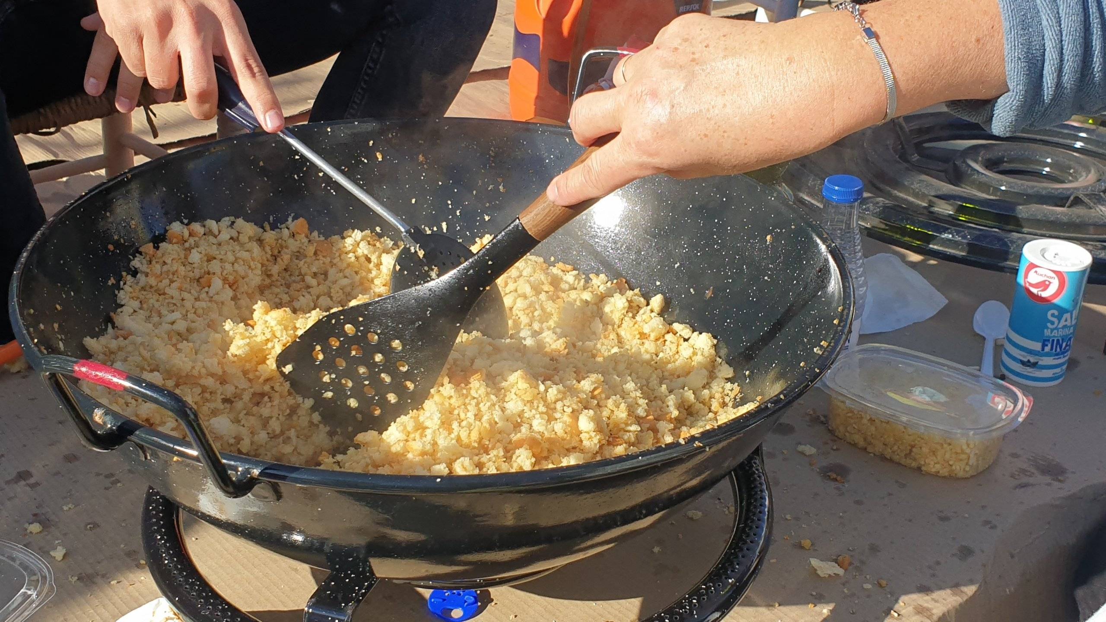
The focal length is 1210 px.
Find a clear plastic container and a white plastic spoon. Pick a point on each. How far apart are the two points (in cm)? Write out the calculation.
Clear plastic container: at (921, 410), depth ≈ 78.7 cm
White plastic spoon: at (990, 330), depth ≈ 90.3 cm
Gap in the image plane ≈ 10.0 cm
Depth gap = 90.3 - 78.7 = 11.6 cm
Distance = √(gap in the image plane² + depth gap²) = √(10.0² + 11.6²) = 15.3 cm
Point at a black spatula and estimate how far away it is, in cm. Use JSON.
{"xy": [405, 331], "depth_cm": 62.8}
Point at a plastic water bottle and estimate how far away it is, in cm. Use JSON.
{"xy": [846, 235], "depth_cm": 86.4}
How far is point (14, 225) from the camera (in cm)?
77.4
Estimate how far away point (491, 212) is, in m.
0.784
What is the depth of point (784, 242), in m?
0.668
